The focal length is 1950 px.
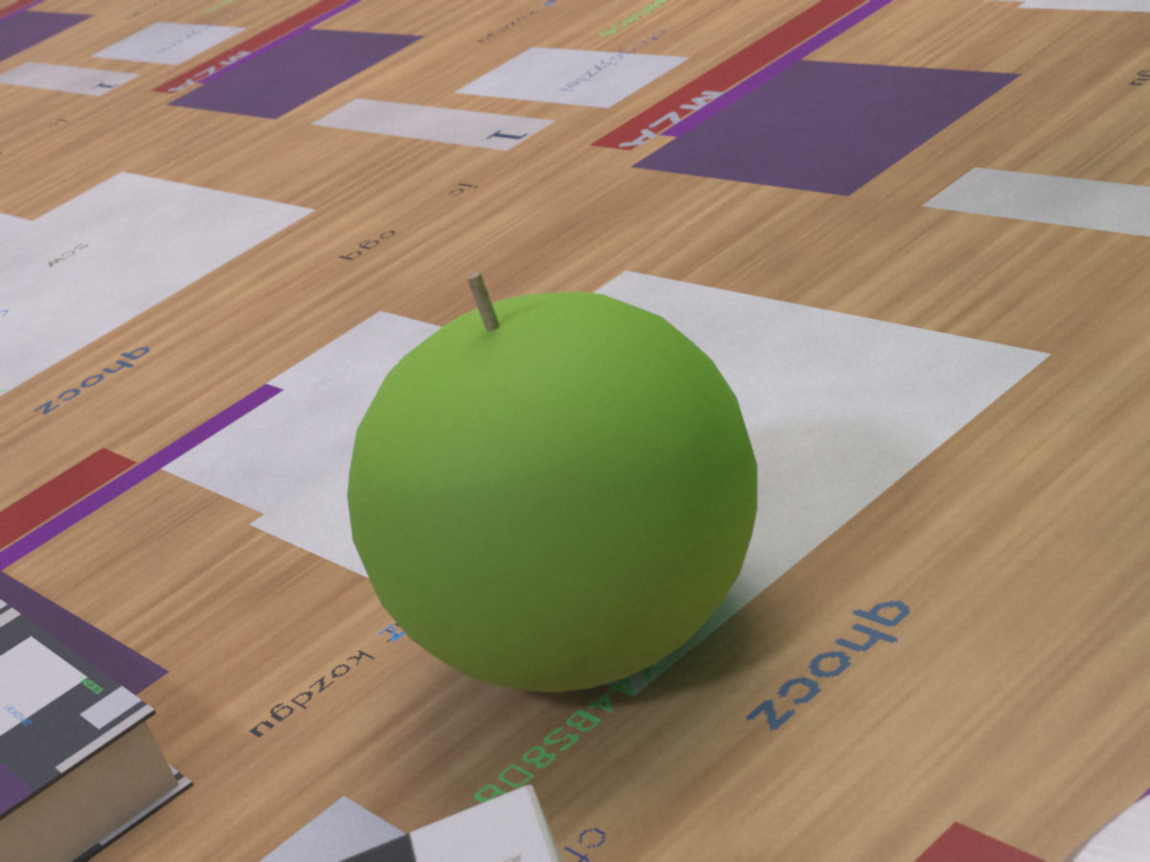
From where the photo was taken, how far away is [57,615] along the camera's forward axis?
17.06 inches

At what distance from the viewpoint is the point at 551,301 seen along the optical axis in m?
0.335

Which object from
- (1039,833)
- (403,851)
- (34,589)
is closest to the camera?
(403,851)

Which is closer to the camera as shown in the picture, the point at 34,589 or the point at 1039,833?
the point at 1039,833

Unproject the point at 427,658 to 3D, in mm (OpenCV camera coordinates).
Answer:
(-28, 43, 372)

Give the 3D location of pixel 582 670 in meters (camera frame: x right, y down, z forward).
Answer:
(0.001, 0.040, 0.325)

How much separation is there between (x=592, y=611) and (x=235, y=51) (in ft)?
1.817

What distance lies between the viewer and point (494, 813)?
26.3 cm

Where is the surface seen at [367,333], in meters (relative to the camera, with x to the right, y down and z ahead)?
(-0.055, -0.026, 0.516)

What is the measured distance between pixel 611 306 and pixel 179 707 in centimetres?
12.4

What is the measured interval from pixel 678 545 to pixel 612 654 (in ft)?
0.072

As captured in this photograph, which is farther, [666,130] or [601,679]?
[666,130]

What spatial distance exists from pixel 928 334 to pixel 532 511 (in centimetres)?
14.4

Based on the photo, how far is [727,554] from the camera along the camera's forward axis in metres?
0.327

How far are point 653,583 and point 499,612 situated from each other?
0.025m

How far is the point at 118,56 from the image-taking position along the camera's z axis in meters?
0.870

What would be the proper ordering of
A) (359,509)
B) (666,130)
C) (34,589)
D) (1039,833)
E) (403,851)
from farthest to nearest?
(666,130) > (34,589) > (359,509) > (1039,833) > (403,851)

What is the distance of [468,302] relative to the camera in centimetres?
51.3

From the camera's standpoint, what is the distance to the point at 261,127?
27.88 inches

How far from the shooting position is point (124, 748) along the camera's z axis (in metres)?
0.351

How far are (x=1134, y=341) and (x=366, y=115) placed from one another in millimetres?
356

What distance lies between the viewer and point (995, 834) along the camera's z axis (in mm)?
285
